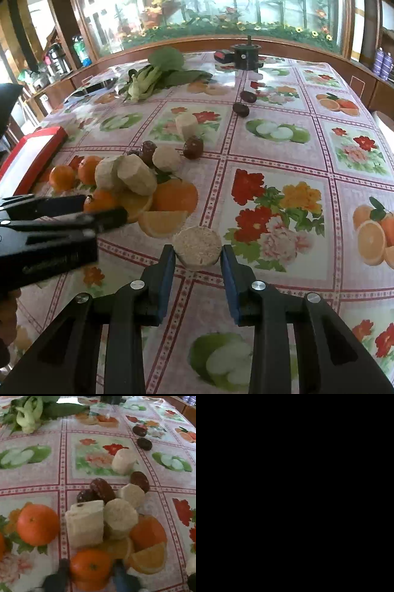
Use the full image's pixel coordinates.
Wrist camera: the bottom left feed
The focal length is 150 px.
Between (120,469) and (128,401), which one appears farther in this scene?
(128,401)

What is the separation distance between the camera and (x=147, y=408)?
38.3cm

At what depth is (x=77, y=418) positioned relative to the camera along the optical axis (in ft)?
0.890

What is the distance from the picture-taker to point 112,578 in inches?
4.49

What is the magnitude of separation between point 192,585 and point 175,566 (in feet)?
0.111

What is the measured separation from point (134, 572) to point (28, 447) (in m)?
0.210

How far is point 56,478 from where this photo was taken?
0.169 metres

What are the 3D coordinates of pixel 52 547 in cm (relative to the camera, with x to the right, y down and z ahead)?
(-4.0, 4.7, 12.3)

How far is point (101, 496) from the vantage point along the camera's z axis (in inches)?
5.68

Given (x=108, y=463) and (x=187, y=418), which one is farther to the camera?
(x=187, y=418)

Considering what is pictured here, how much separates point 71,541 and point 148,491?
0.118 m

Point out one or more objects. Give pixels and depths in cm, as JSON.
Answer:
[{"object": "small real tangerine", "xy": [90, 569], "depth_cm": 9.3}, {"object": "tabletop", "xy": [34, 478], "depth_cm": 16.6}]

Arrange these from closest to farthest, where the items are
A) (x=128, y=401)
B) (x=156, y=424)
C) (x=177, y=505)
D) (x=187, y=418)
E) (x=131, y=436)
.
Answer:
(x=177, y=505) < (x=131, y=436) < (x=156, y=424) < (x=128, y=401) < (x=187, y=418)

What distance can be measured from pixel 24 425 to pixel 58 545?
19.7 cm

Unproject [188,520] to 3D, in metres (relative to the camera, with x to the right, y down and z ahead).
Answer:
(0.116, 0.029, 0.166)

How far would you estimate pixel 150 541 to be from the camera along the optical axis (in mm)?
141

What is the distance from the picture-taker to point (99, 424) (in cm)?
26.9

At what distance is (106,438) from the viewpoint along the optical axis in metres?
0.240
